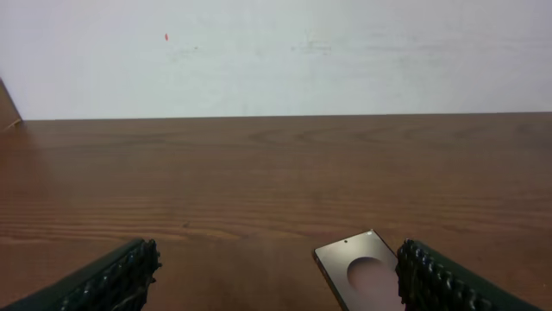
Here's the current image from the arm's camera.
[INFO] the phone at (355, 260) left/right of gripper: right
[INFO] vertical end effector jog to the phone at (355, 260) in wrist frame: 15 cm down
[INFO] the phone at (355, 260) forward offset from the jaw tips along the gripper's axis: 14 cm
